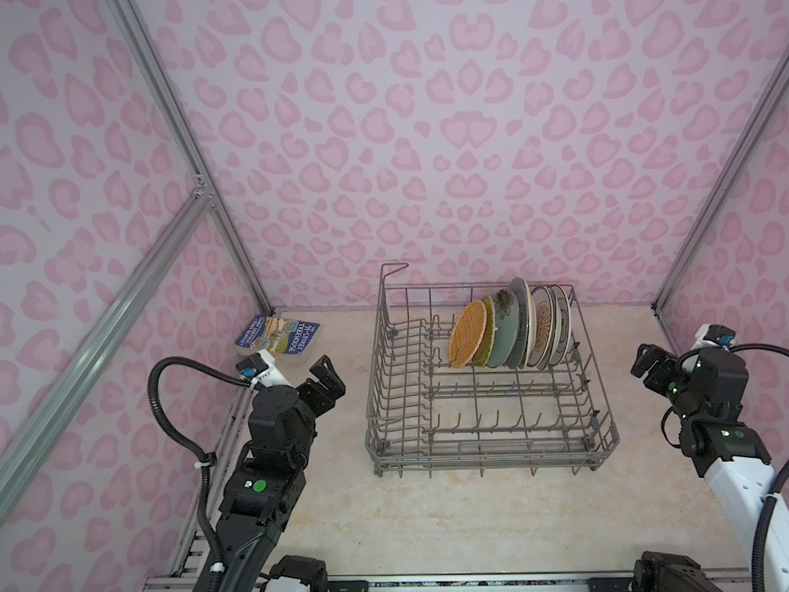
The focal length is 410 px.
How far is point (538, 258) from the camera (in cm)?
114.0
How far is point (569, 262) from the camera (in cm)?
115.1
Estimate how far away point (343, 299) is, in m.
1.246
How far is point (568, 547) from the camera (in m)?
0.816
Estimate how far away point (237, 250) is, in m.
1.071
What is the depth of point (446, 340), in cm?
109.2
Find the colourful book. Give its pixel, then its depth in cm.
(277, 336), 113.1 cm
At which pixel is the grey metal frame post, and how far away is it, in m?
(209, 187), 0.930 m
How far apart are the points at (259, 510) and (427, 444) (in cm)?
46.8
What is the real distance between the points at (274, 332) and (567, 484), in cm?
84.7
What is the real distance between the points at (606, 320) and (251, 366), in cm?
97.3
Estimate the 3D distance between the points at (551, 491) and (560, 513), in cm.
4.7
